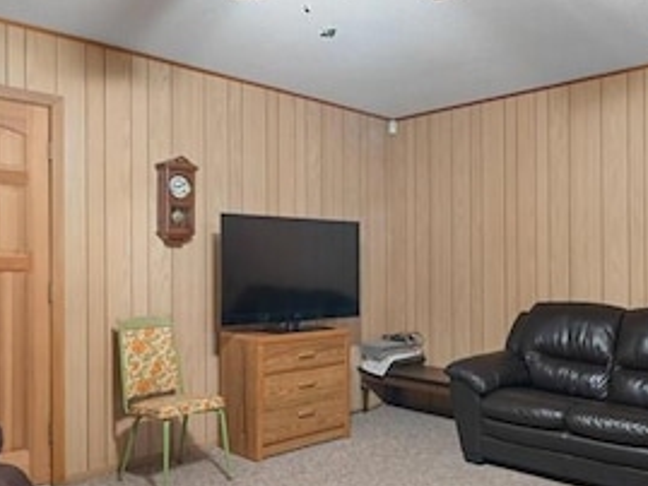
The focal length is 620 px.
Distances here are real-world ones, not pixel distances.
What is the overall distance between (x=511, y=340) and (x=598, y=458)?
1152mm

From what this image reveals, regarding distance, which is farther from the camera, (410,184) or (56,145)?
(410,184)

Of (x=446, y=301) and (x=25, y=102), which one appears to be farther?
(x=446, y=301)

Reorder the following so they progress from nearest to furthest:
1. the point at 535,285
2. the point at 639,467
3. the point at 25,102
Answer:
the point at 639,467 → the point at 25,102 → the point at 535,285

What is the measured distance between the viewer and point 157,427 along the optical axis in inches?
162

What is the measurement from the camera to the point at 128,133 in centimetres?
404

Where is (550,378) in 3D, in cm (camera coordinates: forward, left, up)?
(381, -146, -87)

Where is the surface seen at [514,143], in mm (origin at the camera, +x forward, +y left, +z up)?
(4695, -1488, 764)

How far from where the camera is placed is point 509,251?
185 inches

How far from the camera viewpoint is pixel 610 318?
3.76 meters

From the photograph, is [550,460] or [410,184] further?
[410,184]

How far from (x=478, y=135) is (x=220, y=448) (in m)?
3.04

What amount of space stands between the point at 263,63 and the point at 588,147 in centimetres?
231

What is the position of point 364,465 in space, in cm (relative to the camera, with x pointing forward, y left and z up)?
(375, -27, -136)

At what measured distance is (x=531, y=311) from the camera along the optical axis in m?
4.22

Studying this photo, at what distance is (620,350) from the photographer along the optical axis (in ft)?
11.9

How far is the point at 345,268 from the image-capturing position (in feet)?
15.9

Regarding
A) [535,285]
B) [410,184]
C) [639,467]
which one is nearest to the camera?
[639,467]

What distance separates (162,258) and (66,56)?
1293 mm

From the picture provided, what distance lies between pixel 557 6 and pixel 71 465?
11.9 feet

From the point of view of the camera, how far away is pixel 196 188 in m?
4.35

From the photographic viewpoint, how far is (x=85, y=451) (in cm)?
376

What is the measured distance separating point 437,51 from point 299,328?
7.12ft
